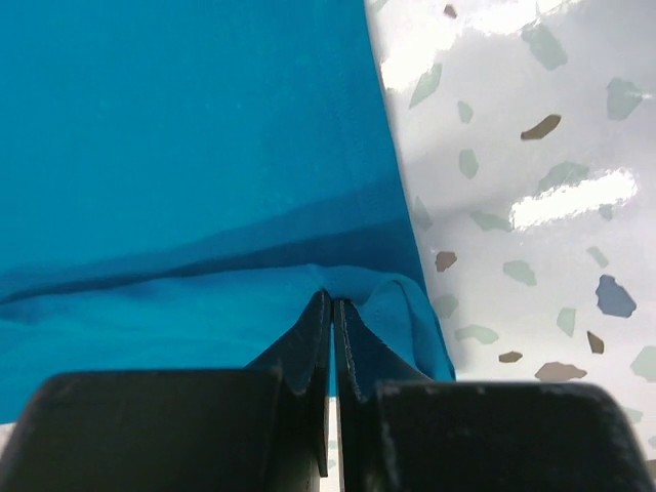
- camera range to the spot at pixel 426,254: 182 mm
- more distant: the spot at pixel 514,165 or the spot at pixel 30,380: The spot at pixel 30,380
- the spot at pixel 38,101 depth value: 206 mm
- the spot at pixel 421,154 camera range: 165 mm
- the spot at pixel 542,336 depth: 182 mm
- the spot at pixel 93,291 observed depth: 242 mm
